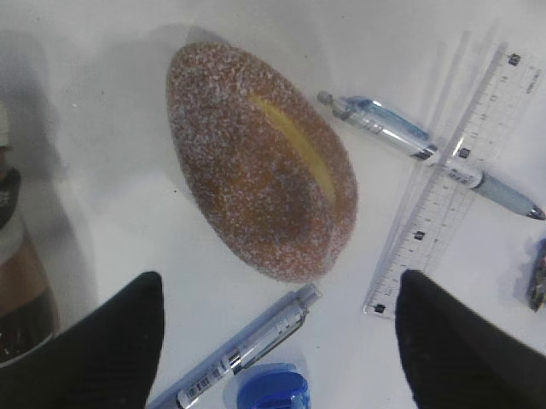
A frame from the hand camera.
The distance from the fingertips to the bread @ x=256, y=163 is 0.048 metres.
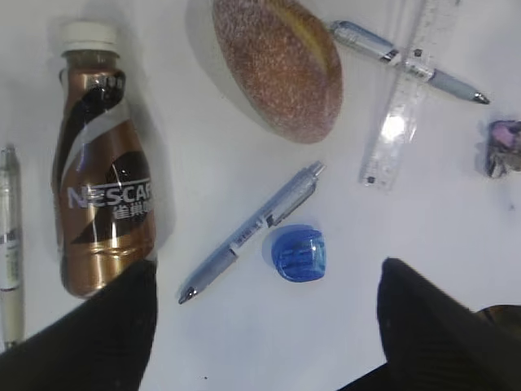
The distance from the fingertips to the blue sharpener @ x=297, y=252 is 0.175 metres.
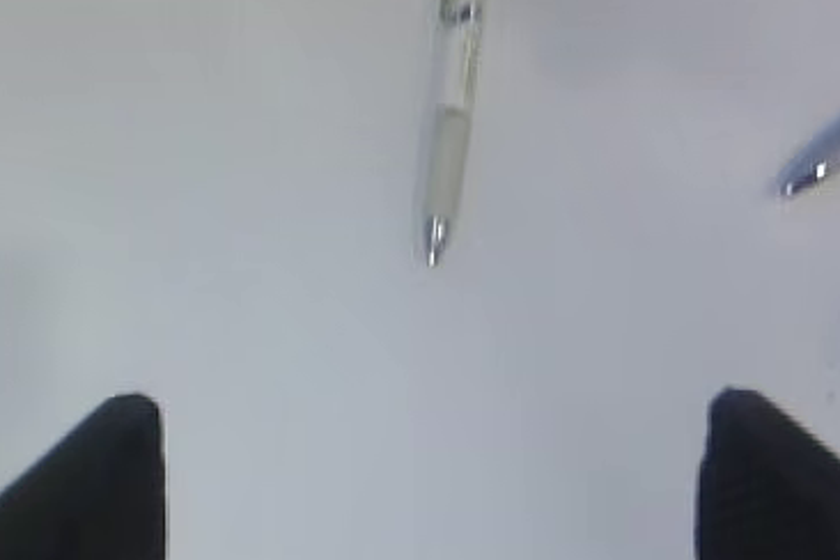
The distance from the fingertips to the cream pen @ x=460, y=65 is 0.276 metres.
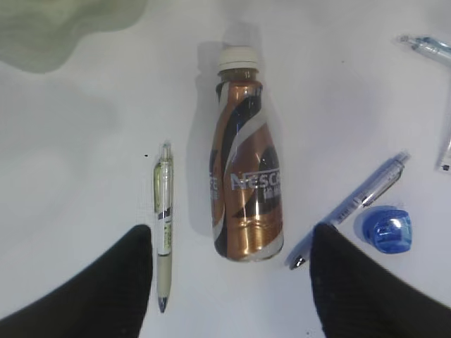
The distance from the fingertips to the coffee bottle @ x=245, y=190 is 0.134 metres.
